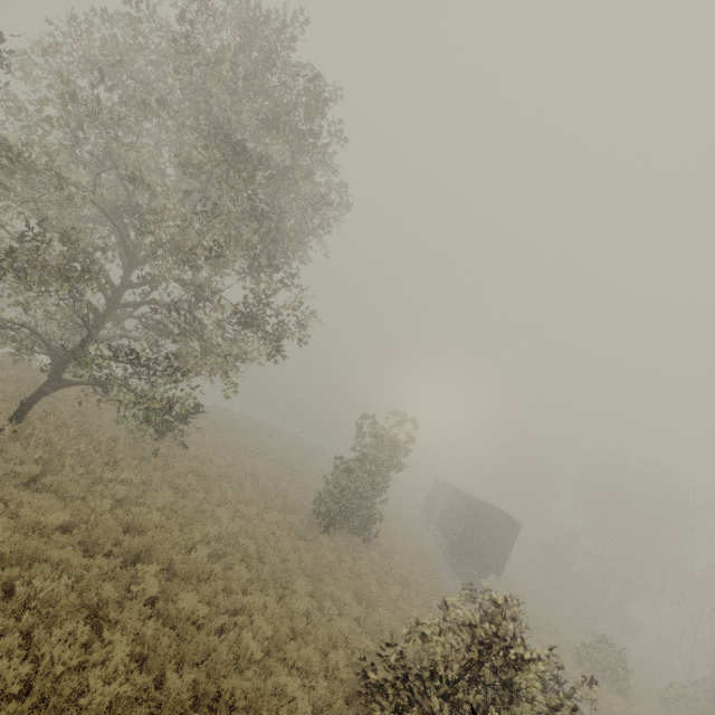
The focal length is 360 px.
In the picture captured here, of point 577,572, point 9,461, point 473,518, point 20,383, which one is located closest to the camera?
point 9,461

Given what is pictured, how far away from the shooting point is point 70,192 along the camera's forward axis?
11.0 m

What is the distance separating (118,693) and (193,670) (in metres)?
1.02

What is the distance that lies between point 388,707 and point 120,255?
14.2 metres

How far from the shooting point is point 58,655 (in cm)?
514

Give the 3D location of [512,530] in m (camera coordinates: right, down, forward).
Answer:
(10.53, 11.75, 24.33)

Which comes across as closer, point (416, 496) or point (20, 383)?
point (20, 383)

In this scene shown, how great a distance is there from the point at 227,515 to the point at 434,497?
95.6 feet

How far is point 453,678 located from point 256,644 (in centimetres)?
389

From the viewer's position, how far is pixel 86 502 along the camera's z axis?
959 centimetres

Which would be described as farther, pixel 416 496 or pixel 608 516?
pixel 416 496

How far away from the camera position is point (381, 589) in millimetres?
14586

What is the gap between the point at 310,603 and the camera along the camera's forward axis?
32.7 ft

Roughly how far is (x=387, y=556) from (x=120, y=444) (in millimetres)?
14584

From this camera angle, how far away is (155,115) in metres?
9.73

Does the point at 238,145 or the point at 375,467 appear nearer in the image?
the point at 238,145

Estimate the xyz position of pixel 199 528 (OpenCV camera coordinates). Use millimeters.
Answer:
(-4944, 5363, 11180)

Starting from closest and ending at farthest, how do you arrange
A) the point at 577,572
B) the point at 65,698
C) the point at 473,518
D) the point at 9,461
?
the point at 65,698, the point at 9,461, the point at 473,518, the point at 577,572

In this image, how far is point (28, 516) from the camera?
745cm

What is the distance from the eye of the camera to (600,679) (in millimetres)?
18297

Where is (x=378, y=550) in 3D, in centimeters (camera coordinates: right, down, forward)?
(112, 1041, 1931)

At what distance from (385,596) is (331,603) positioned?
463cm
